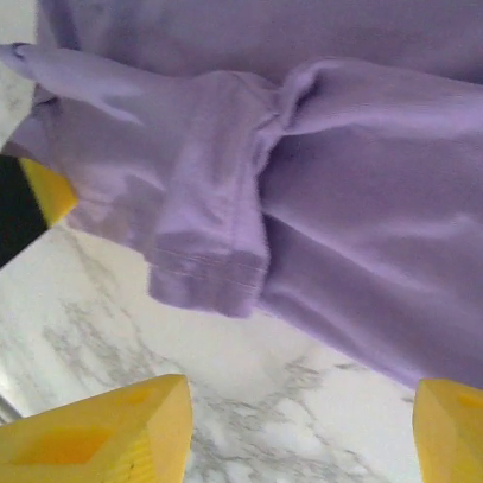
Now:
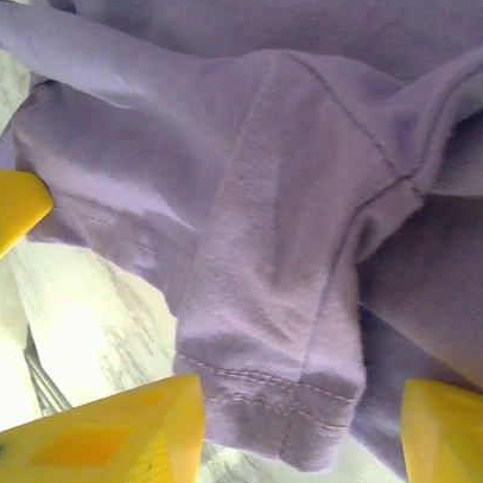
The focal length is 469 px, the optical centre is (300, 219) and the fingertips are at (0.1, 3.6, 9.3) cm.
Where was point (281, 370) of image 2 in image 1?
[218, 252]
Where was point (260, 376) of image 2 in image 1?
[205, 259]
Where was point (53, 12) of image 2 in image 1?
[71, 51]
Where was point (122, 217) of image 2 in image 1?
[118, 205]
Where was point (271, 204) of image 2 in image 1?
[212, 138]
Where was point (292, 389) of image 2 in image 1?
[225, 267]
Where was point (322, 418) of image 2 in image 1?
[241, 280]
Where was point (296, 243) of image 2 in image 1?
[226, 156]
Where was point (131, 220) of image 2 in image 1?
[124, 205]
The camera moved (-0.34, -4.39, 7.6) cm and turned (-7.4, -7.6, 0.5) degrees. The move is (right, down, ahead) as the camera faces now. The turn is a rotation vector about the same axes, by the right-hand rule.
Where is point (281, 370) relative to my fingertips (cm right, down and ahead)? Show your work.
Match in image 1: (218, 252)
Lens distortion: small
Without the rotation = (218, 252) rotated by (7.4, 7.6, -0.5) degrees = (281, 192)
Shift in y = 192 − 370 = -178 px
Pixels from centre = 192 − 219 = -27 px
Depth = (focal length × move down − pixels from centre × move ahead) ÷ shift = (469 × (-4.39) − (-27) × 7.6) ÷ (-178) = (-2058.91 − (-205.2)) ÷ (-178) = -1853.71 ÷ (-178) = 10.4 cm
Right of the camera = (x − centre x) × depth ÷ focal length = (281 − 300) × 10.4 ÷ 469 = -0.4 cm
Down from the camera = (y − centre y) × depth ÷ focal length = (370 − 219) × 10.4 ÷ 469 = 3.3 cm
From the fingertips = (right, down, depth) − fingertips = (-0.4, 3.3, 10.4) − (0.1, 3.6, 9.3) = (-0.5, -0.3, 1.1) cm
Would closing now pinch that exact spot? maybe
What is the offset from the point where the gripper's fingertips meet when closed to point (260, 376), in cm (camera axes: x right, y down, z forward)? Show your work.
Match in image 1: (205, 259)
Lens distortion: small
Without the rotation = (205, 259) rotated by (7.4, 7.6, -0.5) degrees = (269, 199)
Shift in y = 199 − 376 = -177 px
Pixels from centre = 199 − 219 = -20 px
Depth = (focal length × move down − pixels from centre × move ahead) ÷ shift = (469 × (-4.39) − (-20) × 7.6) ÷ (-177) = (-2058.91 − (-152)) ÷ (-177) = -1906.91 ÷ (-177) = 10.8 cm
Right of the camera = (x − centre x) × depth ÷ focal length = (260 − 300) × 10.8 ÷ 469 = -0.9 cm
Down from the camera = (y − centre y) × depth ÷ focal length = (376 − 219) × 10.8 ÷ 469 = 3.6 cm
From the fingertips = (right, down, depth) − fingertips = (-0.9, 3.6, 10.8) − (0.1, 3.6, 9.3) = (-1.0, 0.0, 1.5) cm
Would closing now pinch that exact spot? maybe
